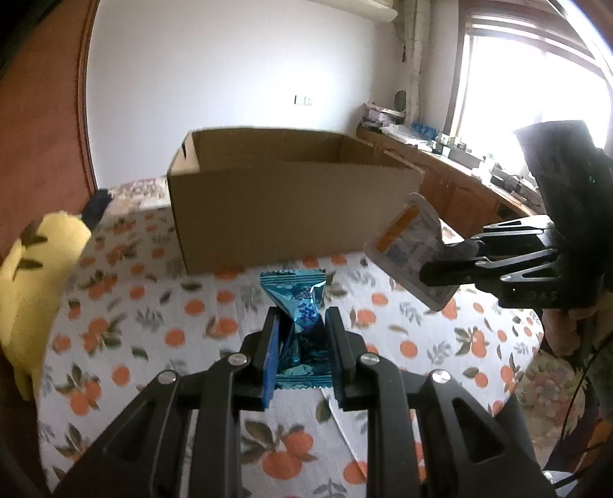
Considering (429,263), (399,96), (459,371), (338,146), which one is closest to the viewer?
(429,263)

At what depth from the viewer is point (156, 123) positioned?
4.602 feet

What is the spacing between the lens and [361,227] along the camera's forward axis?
29.4 centimetres

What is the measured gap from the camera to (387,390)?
0.061m

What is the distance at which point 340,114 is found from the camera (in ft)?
6.362

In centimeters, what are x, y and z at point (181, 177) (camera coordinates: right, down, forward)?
(-10.5, -6.5, 17.2)

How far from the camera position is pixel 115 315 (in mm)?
181

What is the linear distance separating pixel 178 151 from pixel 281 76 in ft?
6.231

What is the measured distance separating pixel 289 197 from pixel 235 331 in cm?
13.7

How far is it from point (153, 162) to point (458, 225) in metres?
2.387

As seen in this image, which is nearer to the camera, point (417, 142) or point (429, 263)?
point (429, 263)

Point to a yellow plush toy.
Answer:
[35, 264]

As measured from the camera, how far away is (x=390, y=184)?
264 mm

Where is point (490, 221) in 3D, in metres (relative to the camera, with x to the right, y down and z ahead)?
(1.101, -0.191, 1.062)

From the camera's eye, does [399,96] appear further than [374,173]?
Yes

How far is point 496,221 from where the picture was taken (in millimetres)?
1024

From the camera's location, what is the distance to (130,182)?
3.124 feet

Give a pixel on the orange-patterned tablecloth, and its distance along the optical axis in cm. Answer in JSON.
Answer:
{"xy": [153, 326], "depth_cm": 18.5}

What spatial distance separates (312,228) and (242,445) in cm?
22.5
